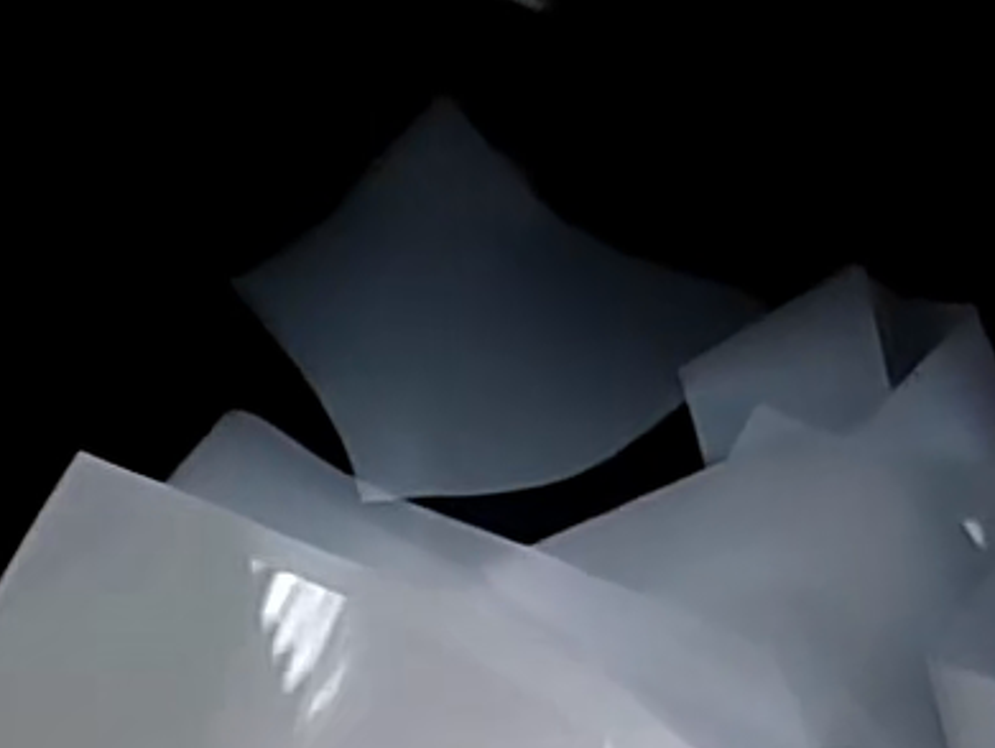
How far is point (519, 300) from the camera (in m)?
0.922
